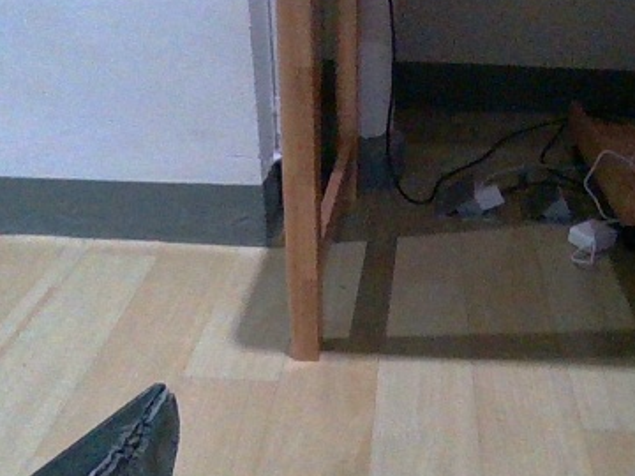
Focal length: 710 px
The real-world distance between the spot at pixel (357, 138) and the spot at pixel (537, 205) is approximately 363 mm.
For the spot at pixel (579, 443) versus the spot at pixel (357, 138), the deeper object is the spot at pixel (357, 138).
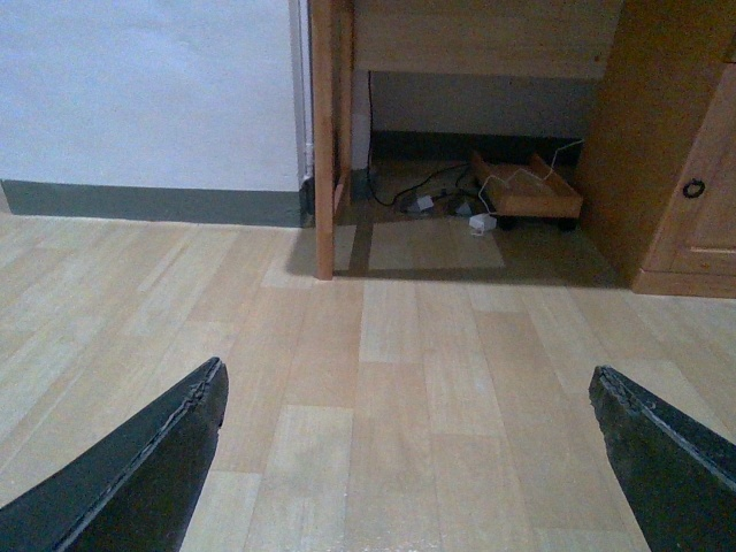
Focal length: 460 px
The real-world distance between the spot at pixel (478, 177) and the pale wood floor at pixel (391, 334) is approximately 879 mm.
